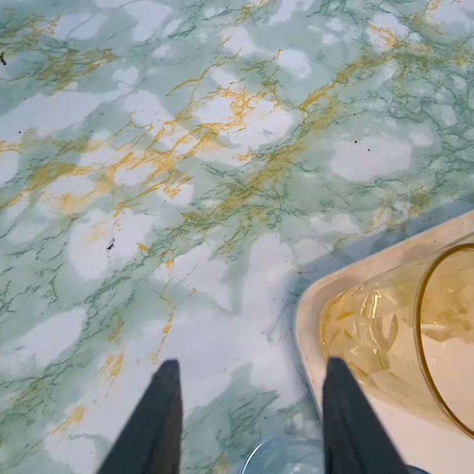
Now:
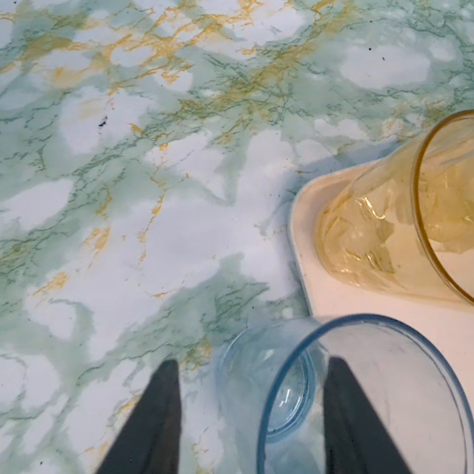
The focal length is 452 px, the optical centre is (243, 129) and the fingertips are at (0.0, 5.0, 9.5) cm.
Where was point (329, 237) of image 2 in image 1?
[334, 345]
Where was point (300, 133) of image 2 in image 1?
[297, 233]
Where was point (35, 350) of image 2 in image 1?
out of view
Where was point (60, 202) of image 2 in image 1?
[73, 333]
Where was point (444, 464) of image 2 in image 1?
out of view
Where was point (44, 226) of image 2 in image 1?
[60, 360]
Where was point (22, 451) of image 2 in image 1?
out of view
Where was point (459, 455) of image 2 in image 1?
out of view
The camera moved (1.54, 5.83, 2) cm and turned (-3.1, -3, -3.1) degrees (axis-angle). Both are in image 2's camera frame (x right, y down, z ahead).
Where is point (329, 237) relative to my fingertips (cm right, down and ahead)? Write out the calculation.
Same point in image 1: (334, 345)
Lens distortion: small, but non-square pixels can throw off triangulation
Depth by eye: about 28.3 cm
Right of the camera: about 5.4 cm
Down from the camera: about 6.4 cm
Offset = (right, down, depth) - fingertips = (5.4, 6.4, 28.3) - (0.0, 5.0, 9.5) = (5.4, 1.4, 18.8) cm
Between the fingers? no
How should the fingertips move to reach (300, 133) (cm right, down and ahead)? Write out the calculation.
Same point in image 1: (297, 233)
Lens distortion: small, but non-square pixels can throw off triangulation
Depth by eye: about 34.1 cm
Right of the camera = (x - centre x) * depth / focal length = (300 - 243) * 34.1 / 452 = 4.3 cm
Down from the camera = (y - centre y) * depth / focal length = (133 - 129) * 34.1 / 452 = 0.3 cm
Offset = (right, down, depth) - fingertips = (4.3, 0.3, 34.1) - (0.0, 5.0, 9.5) = (4.3, -4.7, 24.6) cm
Between the fingers? no
